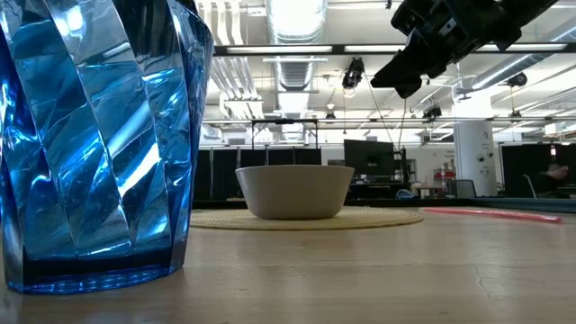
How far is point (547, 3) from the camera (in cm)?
39.3
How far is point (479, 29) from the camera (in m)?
0.320
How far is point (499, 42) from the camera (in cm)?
43.2
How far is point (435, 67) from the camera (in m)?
0.380
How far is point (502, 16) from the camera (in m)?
0.401
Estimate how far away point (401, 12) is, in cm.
41.8
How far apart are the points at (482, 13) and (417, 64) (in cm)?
12.4
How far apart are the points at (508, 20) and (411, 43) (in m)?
0.150
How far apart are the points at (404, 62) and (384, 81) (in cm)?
3.6
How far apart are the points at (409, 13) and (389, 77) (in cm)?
10.4
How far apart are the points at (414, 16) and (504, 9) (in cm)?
12.0
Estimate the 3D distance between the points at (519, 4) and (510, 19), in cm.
1.9
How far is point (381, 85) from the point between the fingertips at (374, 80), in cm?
1.4
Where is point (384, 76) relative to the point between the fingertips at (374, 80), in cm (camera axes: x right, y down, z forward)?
0.9, -0.1, -1.3
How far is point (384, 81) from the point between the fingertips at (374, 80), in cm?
1.9
